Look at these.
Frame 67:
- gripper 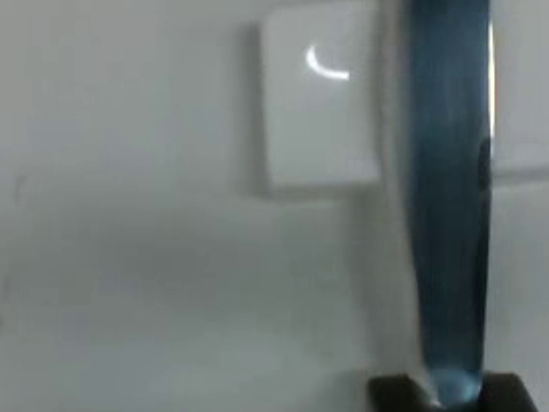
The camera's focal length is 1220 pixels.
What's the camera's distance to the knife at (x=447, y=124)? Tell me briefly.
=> Maybe 18.1cm.
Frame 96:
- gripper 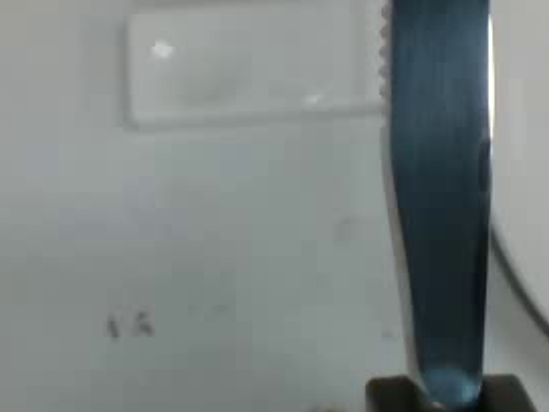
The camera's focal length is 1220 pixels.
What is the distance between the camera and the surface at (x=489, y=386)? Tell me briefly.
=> Close to 18.6cm.
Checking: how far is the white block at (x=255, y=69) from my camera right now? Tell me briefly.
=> About 33.0cm from the camera.
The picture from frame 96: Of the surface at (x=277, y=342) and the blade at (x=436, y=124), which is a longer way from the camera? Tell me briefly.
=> The surface at (x=277, y=342).
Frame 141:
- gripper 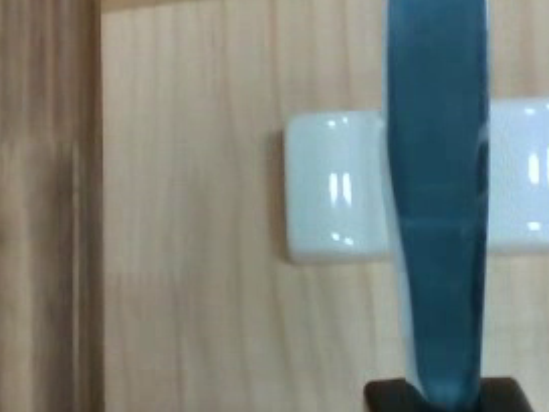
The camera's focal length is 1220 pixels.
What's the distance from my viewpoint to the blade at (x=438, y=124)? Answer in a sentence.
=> Its depth is about 17.9cm.
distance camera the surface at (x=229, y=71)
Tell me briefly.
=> About 40.2cm from the camera.
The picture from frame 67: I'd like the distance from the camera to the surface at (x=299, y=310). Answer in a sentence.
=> That's 21.6cm.
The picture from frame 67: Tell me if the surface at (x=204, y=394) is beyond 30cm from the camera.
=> no
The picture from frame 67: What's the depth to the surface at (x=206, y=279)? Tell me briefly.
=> Around 22.0cm.
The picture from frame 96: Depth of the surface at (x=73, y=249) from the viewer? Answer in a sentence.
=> The camera is 35.5cm from the surface at (x=73, y=249).
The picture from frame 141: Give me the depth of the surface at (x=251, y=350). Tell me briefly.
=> Estimated at 37.6cm.
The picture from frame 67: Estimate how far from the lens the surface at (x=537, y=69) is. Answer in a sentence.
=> The camera is 19.5cm from the surface at (x=537, y=69).
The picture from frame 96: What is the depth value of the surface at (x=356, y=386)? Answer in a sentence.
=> That's 33.2cm.
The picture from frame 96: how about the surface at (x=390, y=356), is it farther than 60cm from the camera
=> no
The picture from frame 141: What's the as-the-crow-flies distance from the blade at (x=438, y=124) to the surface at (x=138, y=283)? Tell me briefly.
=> Roughly 22.4cm in a straight line.
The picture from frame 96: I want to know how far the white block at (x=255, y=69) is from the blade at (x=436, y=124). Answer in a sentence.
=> I get 15.5cm.
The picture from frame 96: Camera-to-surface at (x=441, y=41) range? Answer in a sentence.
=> It's roughly 17.7cm from the lens.
